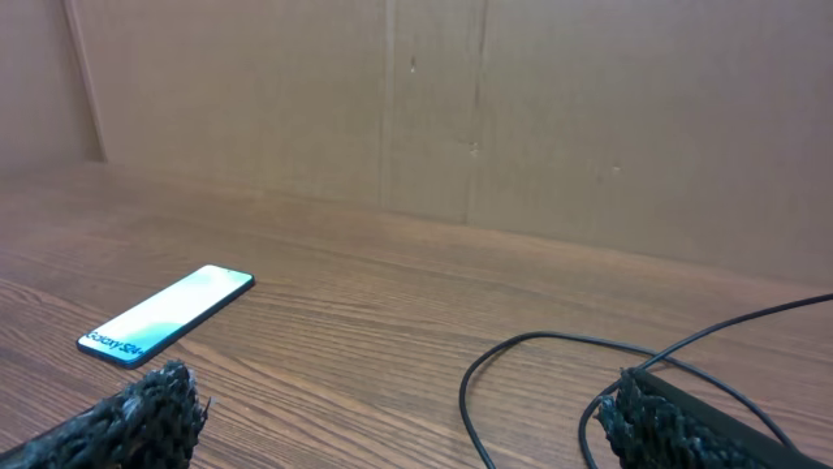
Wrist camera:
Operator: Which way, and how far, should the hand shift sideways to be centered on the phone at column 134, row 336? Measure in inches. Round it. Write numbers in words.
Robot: Left ten inches.
